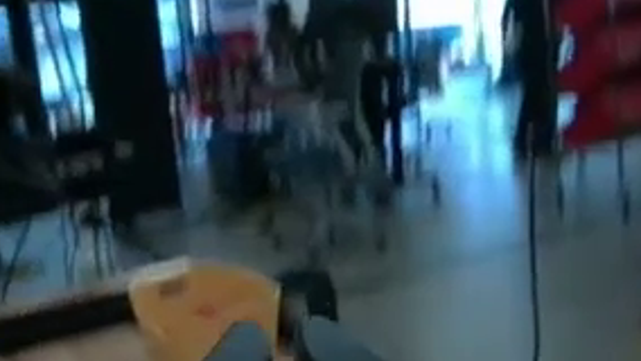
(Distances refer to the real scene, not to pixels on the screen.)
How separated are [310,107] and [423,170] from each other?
848 millimetres

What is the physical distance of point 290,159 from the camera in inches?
182.13

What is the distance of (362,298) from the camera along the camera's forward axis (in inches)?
128.53

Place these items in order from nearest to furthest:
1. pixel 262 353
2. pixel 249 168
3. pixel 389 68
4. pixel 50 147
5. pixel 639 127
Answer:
pixel 262 353 < pixel 50 147 < pixel 639 127 < pixel 389 68 < pixel 249 168

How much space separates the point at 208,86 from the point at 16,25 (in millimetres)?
1556

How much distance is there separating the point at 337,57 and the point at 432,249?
1.20 meters

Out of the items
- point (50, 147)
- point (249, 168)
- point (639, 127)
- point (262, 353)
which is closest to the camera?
point (262, 353)

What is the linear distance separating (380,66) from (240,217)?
1.30 meters

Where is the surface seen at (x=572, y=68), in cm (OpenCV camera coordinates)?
(117.4, -52.6, 380.0)

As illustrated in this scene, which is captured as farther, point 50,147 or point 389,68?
point 389,68

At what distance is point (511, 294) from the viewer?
126.54 inches

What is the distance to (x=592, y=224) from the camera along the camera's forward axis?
164.34 inches

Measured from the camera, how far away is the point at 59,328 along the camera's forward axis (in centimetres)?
71.7

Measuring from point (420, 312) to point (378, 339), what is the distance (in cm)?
31.5

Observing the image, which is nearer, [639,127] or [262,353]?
[262,353]

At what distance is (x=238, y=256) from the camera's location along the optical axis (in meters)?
4.04

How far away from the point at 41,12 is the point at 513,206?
292.6 cm

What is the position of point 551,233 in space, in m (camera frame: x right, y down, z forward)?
(1.169, 0.282, 4.046)

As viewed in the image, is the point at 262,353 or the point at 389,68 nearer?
the point at 262,353

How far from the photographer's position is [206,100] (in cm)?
465.2

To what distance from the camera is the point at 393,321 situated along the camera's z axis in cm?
299.7

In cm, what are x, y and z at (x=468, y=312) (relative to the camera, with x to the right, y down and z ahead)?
(57.1, 52.9, 303.5)

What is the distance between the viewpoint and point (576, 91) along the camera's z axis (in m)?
3.79
